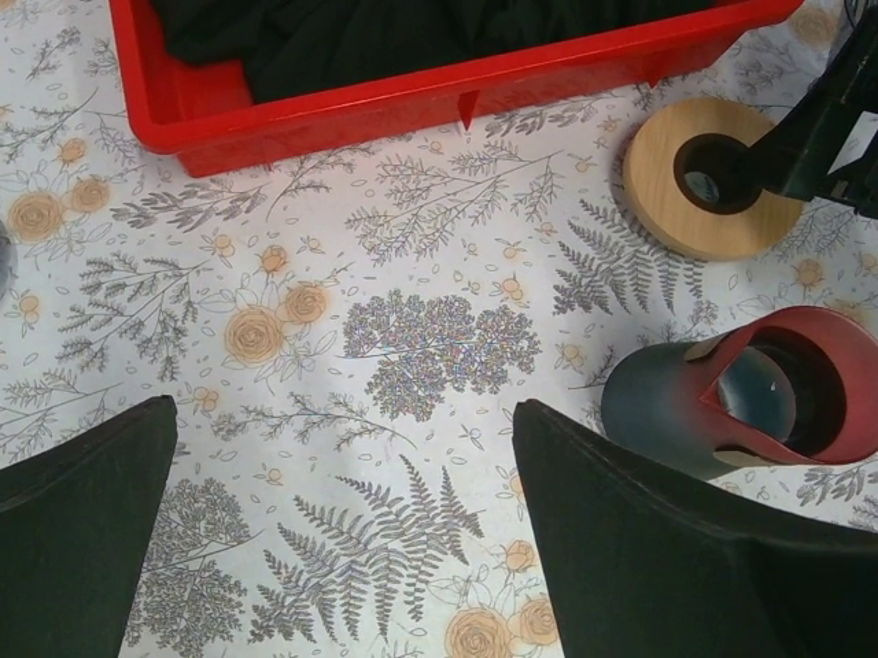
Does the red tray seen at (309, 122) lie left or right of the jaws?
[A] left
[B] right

A

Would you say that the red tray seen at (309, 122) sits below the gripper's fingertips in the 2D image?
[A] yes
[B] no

B

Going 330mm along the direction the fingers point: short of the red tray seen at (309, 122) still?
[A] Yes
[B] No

B

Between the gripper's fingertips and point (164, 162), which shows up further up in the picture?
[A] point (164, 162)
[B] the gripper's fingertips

A

